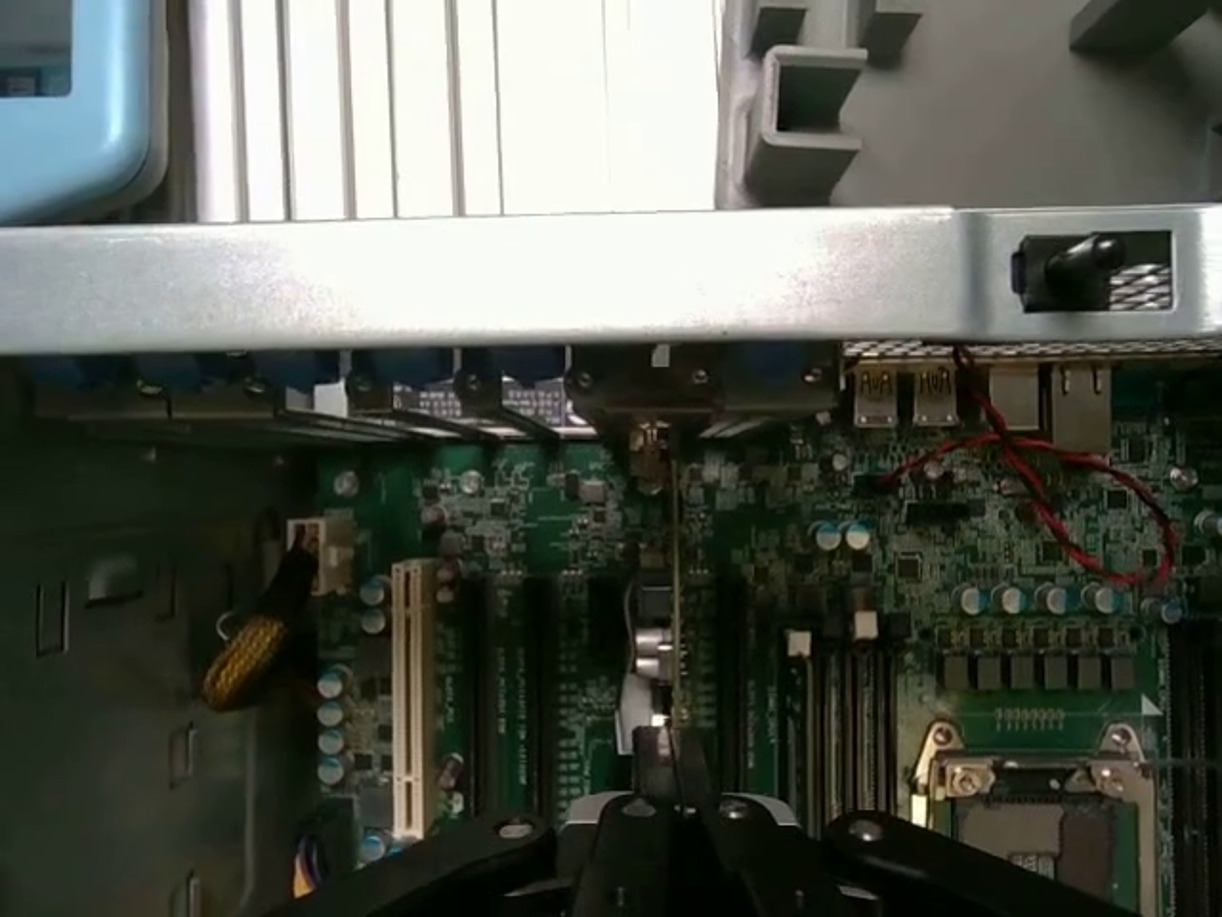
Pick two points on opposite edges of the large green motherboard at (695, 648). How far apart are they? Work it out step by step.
True size ≈ 28.3 cm
Opposite edges: (319, 638), (1201, 662)
Size in the image = √((1201 − 319)² + (662 − 638)²) = 882 px
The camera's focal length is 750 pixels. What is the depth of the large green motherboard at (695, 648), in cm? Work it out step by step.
Depth = focal length × true size / size in the image = 750 × 28.3 / 882 = 24.1 cm
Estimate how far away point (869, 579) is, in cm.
24.2
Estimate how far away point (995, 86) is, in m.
0.25
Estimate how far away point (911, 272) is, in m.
0.09
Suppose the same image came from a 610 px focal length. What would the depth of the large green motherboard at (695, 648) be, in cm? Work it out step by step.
Depth = focal length × true size / size in the image = 610 × 28.3 / 882 = 19.6 cm
